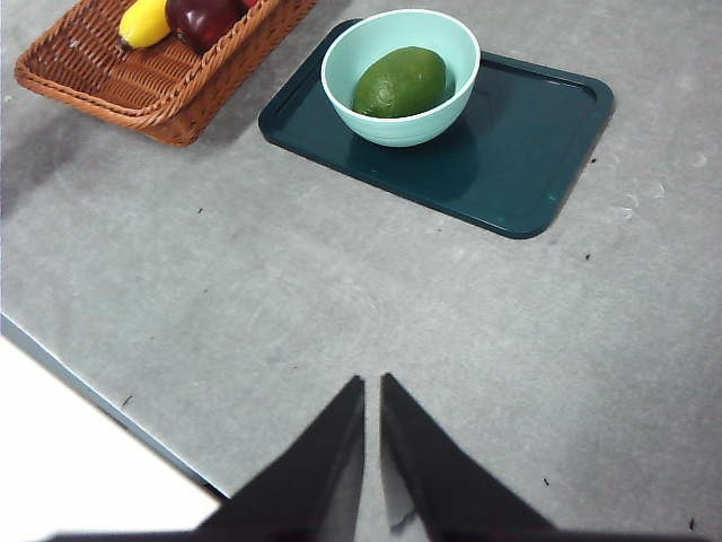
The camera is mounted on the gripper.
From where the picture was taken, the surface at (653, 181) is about 14.7 in away.
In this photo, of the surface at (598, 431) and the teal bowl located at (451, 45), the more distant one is the teal bowl located at (451, 45).
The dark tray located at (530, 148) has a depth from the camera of 15.7 in.
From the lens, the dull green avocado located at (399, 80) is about 15.1 in away.
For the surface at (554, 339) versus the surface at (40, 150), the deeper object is the surface at (40, 150).
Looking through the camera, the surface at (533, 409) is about 12.1 in away.
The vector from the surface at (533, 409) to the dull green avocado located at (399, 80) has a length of 9.9 in.
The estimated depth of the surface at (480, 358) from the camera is 12.9 in.
